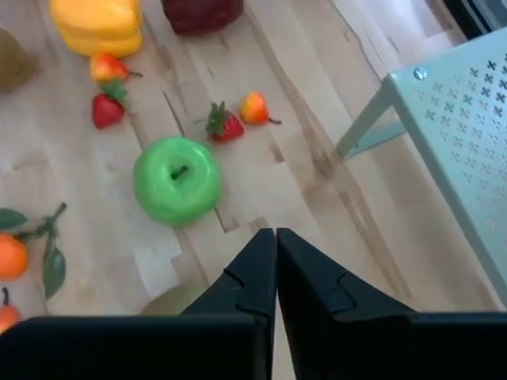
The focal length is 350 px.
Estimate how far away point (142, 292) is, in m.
0.318
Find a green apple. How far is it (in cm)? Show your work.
Position in the image: (176, 181)
Endpoints: (166, 137), (187, 223)
Apparent span = sqrt((187 - 166)^2 + (223 - 137)^2) = 89 px
Physical span: about 7.4 cm
Distance = focal length * physical span / apparent span = 350 * 7.4 / 89 = 29.1 cm
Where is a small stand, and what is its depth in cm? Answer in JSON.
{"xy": [505, 158], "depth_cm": 22.7}
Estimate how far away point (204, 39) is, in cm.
38.4
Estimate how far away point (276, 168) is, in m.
0.356
